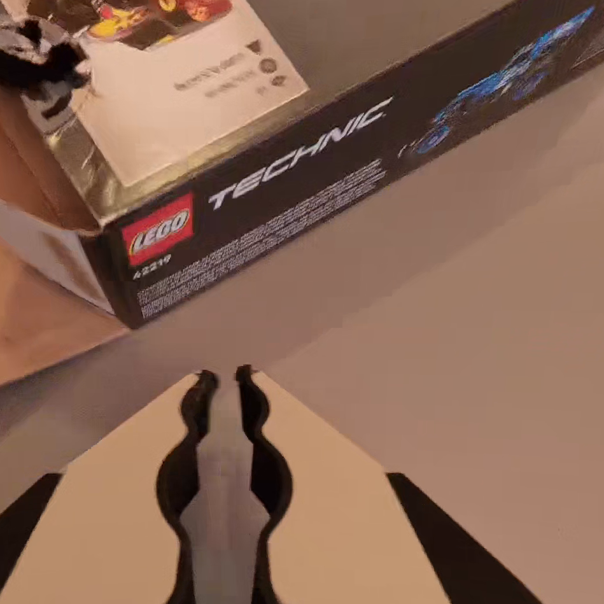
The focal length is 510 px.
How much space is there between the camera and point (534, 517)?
18.7cm

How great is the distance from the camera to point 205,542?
16.0cm

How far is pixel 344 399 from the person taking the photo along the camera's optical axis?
0.190 metres

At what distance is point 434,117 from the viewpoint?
18.9cm

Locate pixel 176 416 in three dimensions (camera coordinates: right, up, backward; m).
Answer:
(-0.027, -0.024, -0.105)

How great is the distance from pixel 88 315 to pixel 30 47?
8.0cm

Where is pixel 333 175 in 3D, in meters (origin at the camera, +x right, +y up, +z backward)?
(0.008, 0.037, -0.176)

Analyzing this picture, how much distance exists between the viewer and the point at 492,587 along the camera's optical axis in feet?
0.232

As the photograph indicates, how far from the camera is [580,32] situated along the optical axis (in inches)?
8.26

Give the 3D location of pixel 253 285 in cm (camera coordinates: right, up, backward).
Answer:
(-1.9, 0.5, -20.1)

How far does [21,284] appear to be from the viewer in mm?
178

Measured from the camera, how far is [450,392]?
0.200 m

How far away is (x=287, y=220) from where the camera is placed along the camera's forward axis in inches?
7.25
